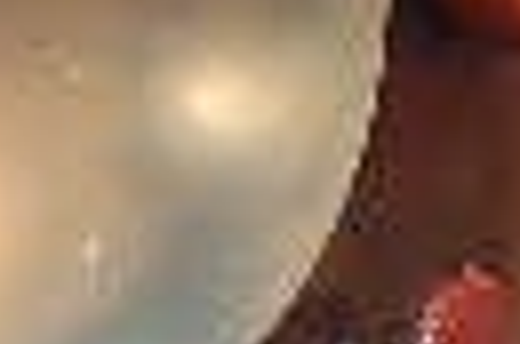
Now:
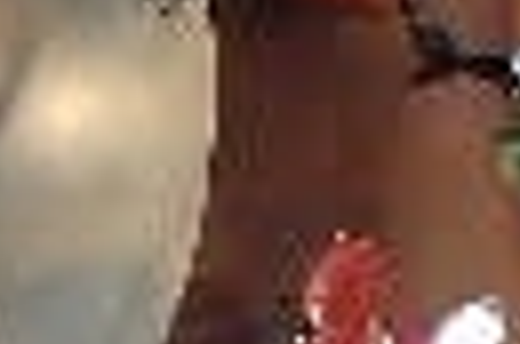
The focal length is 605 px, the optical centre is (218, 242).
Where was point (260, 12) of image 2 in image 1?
[415, 22]
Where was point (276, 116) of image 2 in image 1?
[418, 138]
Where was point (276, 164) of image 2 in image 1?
[410, 187]
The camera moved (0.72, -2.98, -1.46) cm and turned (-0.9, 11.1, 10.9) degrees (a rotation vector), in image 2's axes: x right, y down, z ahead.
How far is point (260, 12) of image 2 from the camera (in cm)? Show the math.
Same point in image 1: (415, 22)
Lens distortion: too large to triangulate
Estimated depth ≈ 205.9 cm
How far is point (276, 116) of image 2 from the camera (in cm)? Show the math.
Same point in image 1: (418, 138)
Lens distortion: too large to triangulate
Estimated depth ≈ 213.0 cm
